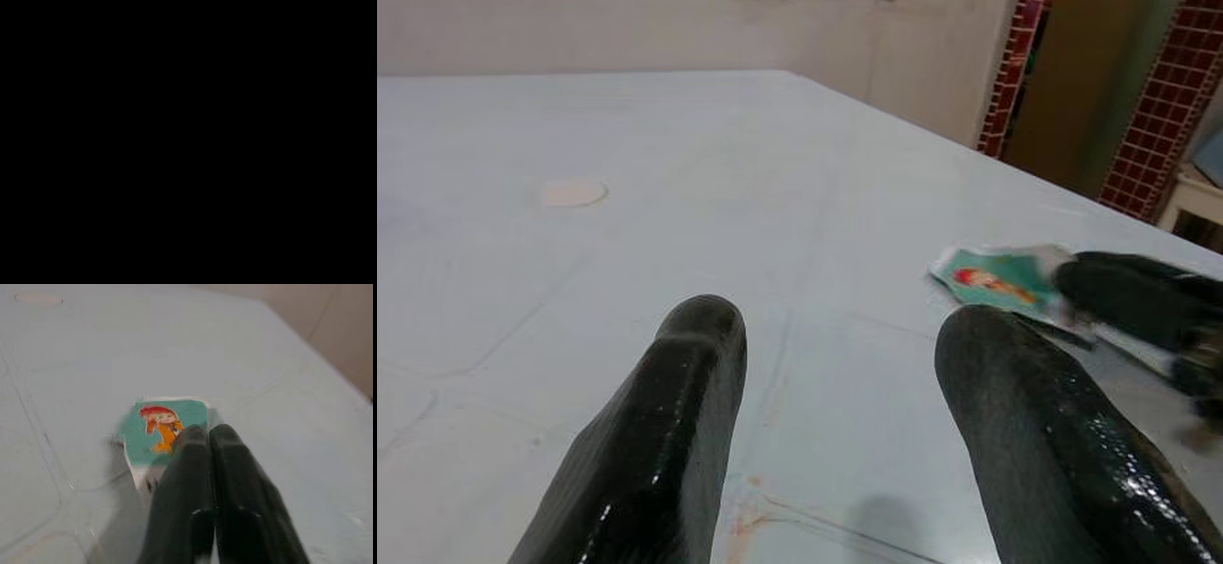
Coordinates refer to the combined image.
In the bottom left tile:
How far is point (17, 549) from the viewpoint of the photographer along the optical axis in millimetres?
89

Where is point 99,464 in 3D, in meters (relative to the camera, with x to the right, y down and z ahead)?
(-0.044, 0.023, 0.121)

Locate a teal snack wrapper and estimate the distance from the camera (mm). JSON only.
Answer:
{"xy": [160, 427], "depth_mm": 135}

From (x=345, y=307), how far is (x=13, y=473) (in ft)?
3.44

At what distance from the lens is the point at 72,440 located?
0.13 m

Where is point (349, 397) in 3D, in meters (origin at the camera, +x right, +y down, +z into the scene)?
(0.176, -0.024, 0.254)

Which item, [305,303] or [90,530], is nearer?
[90,530]

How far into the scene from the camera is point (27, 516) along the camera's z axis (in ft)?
0.33

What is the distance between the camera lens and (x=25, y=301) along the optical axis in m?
0.28

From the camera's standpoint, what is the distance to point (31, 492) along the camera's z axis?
0.350 feet

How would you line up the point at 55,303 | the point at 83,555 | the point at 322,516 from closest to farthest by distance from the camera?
the point at 83,555 → the point at 322,516 → the point at 55,303

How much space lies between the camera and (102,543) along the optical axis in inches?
3.74

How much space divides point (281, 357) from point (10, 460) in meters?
0.30

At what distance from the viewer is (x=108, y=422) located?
14.1cm

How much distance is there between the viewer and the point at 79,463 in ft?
0.40

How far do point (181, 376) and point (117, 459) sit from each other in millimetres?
104

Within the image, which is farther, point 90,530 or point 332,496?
point 332,496

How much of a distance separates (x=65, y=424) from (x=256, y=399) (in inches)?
5.84
